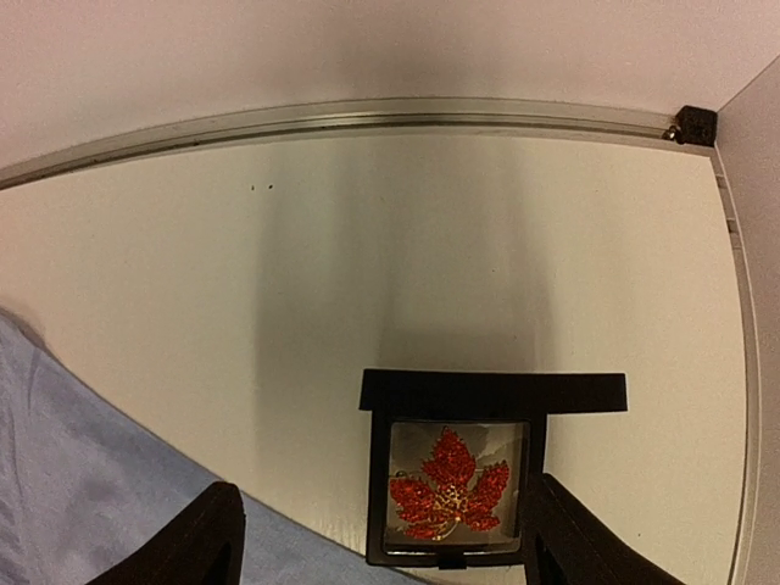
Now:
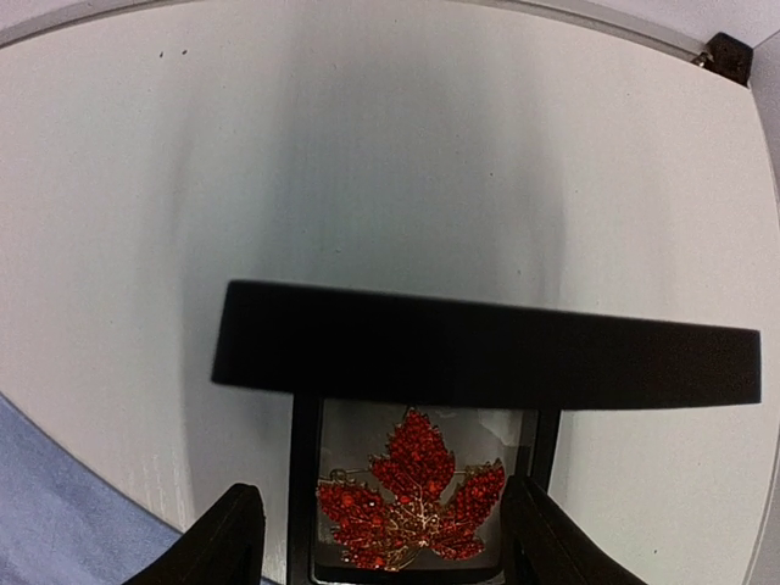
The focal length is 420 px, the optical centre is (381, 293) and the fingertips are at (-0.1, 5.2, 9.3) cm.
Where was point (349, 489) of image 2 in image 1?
[409, 482]
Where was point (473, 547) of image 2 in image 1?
[491, 521]
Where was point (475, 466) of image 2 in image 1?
[489, 465]
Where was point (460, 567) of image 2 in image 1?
[487, 542]
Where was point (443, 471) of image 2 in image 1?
[467, 467]
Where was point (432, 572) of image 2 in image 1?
[464, 542]
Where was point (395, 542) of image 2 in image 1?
[439, 518]
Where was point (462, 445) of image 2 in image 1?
[479, 450]
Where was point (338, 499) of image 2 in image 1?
[402, 488]
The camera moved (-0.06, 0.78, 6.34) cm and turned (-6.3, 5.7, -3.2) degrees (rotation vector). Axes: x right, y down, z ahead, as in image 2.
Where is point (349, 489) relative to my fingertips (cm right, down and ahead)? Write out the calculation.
In image 1: (409, 482)
Lens distortion: too large to triangulate
Estimated depth ≈ 9.5 cm
Right of the camera ≈ -0.8 cm
Down from the camera ≈ 4.8 cm
From the fingertips = (right, down, depth) - fingertips = (-0.8, 4.8, 9.5) - (-0.1, 5.2, 9.3) = (-0.7, -0.4, 0.2) cm
Between the fingers? yes
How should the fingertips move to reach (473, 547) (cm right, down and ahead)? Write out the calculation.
In image 1: (491, 521)
Lens distortion: large, but it has little effect on this depth
Corrected for the turn = (491, 521) rotated by (6.3, -5.7, 3.2) degrees = (432, 465)
Disparity in y = 465 - 547 = -82 px
Pixels from centre = 465 - 293 = 172 px
Depth = (focal length * move down - pixels from centre * move ahead) / disparity = (420 * 0.78 - 172 * 6.34) / (-82) = (327.6 - 1090.48) / (-82) = -762.88 / (-82) = 9.3 cm
Right of the camera ≈ 2.4 cm
Down from the camera ≈ 6.6 cm
From the fingertips = (right, down, depth) - fingertips = (2.4, 6.6, 9.3) - (-0.1, 5.2, 9.3) = (2.5, 1.4, 0.0) cm
Between the fingers? maybe
